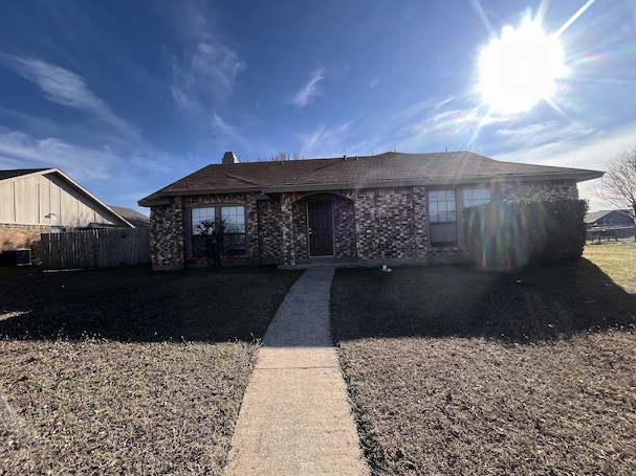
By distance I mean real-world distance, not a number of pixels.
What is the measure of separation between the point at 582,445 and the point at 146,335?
5465 millimetres

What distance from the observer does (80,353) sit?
15.2 ft

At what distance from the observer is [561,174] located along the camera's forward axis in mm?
10309

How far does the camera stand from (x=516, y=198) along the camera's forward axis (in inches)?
388

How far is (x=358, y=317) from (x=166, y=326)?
326cm

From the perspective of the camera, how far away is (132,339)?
5188 mm

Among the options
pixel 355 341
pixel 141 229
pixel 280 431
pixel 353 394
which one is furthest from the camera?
pixel 141 229

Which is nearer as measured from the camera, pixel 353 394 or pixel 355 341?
pixel 353 394

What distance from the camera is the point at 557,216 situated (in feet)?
28.0

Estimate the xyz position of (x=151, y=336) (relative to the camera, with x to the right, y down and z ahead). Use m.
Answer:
(-2.57, 1.52, 5.32)

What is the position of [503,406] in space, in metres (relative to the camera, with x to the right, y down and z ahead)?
(1.68, 1.53, 3.06)

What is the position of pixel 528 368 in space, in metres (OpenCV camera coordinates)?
(2.39, 1.48, 3.81)

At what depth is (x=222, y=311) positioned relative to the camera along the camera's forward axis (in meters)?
6.46

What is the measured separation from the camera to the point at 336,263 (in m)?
11.3

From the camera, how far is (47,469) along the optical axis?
2407 millimetres

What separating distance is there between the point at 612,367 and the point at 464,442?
248cm

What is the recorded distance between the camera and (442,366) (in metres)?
3.92

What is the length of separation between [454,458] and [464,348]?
222cm

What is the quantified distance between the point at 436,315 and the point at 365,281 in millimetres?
2783

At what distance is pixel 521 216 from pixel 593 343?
488cm

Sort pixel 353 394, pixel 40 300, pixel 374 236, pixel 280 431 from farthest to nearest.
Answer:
pixel 374 236
pixel 40 300
pixel 353 394
pixel 280 431

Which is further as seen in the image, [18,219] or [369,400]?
[18,219]

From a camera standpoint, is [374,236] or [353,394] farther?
[374,236]
